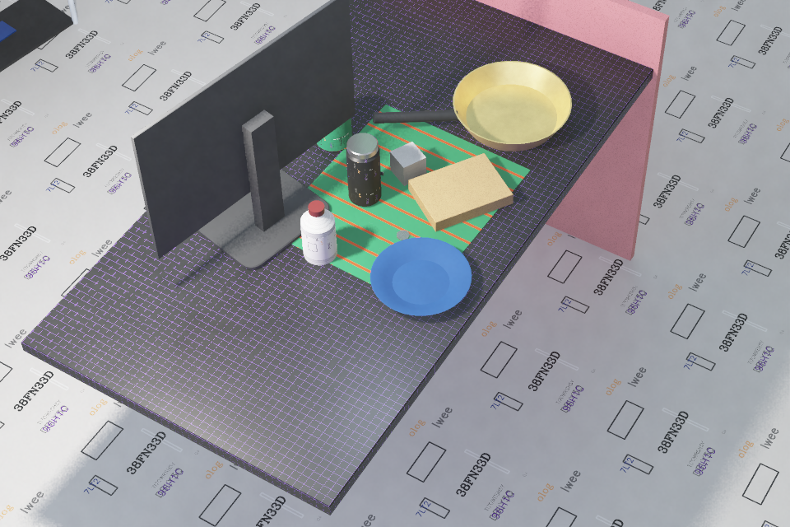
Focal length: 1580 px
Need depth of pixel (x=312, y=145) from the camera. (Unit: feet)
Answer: 10.0
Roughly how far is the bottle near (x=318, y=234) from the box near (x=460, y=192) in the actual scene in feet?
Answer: 1.0
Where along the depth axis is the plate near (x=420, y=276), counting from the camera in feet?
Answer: 9.7
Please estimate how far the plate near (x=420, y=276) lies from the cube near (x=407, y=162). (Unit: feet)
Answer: 0.8
